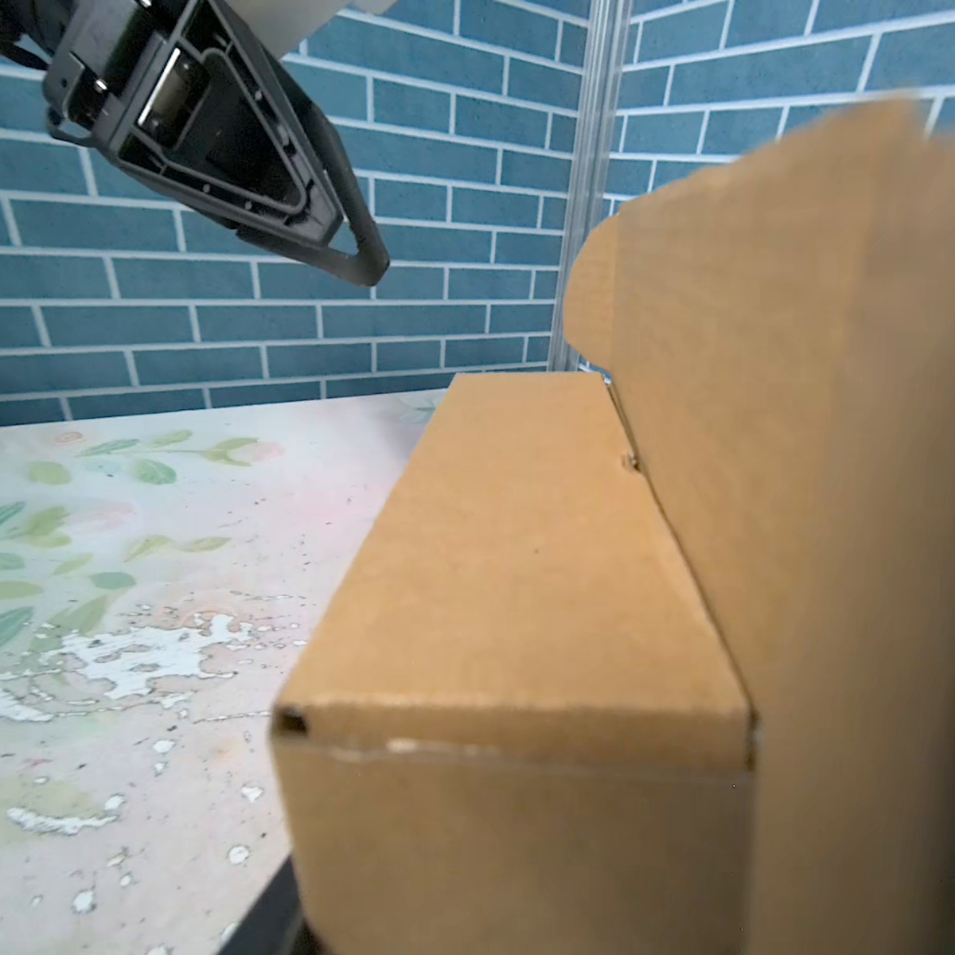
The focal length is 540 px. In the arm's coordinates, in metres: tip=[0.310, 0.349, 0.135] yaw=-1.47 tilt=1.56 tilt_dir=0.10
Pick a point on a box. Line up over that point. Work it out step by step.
Box: at (517, 629)
Going straight down, the gripper lands at: (494, 807)
Offset right in the image ≈ -0.002 m
Offset up in the image ≈ -0.011 m, after correcting for the viewing angle (in raw pixels, the point is above the landing spot)
Image right, in the arm's axes = (cos(yaw), sin(yaw)) = (cos(-1.47), sin(-1.47)) = (0.101, -0.995)
Image up, in the arm's axes = (-sin(yaw), cos(yaw)) = (0.995, 0.101)
Move = offset right × image right + offset up × image up = -0.002 × (0.101, -0.995) + (-0.011) × (0.995, 0.101) = (-0.011, 0.001) m
Goal = tip + move = (0.310, 0.349) + (-0.011, 0.001) = (0.299, 0.350) m
Length of the move = √((-0.011)² + 0.001²) = 0.011 m
Lined up before the move (within 0.02 m)? 0.011 < 0.02, so yes
